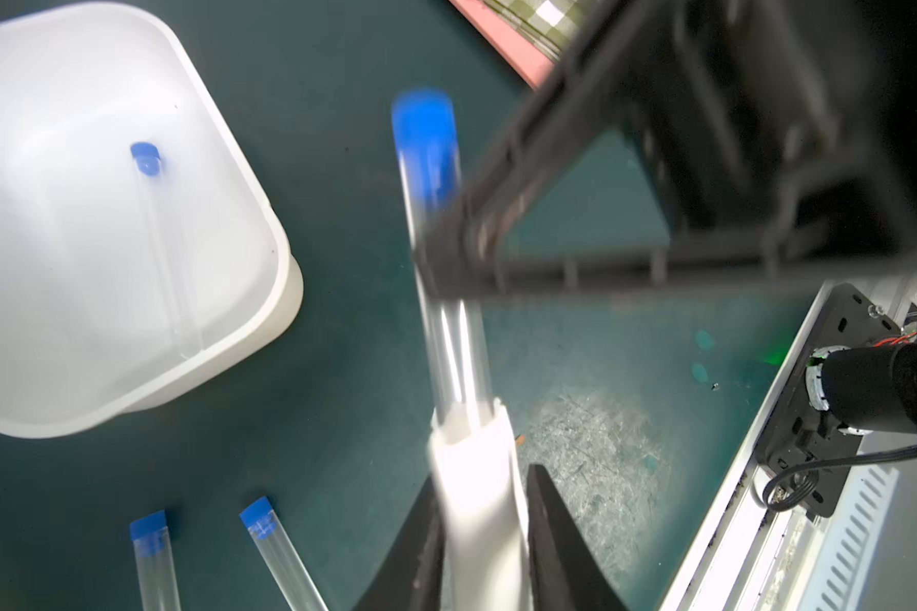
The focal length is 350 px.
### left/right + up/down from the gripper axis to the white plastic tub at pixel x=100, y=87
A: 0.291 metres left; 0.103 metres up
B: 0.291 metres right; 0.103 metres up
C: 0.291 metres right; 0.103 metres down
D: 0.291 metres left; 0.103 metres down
A

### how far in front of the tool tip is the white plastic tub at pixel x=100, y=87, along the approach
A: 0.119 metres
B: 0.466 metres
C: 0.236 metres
C

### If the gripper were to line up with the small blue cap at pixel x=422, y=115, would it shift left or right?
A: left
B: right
A

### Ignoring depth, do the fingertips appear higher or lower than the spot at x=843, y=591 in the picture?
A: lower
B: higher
B

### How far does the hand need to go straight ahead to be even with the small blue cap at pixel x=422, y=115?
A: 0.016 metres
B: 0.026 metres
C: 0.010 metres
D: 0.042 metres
B

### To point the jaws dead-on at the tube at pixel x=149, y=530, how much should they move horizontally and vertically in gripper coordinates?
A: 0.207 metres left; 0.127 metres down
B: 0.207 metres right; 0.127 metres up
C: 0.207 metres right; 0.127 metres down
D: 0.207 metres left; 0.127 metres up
A

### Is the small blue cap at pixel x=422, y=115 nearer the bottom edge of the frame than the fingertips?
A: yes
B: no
B

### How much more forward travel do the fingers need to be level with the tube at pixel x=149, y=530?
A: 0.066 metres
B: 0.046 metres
A

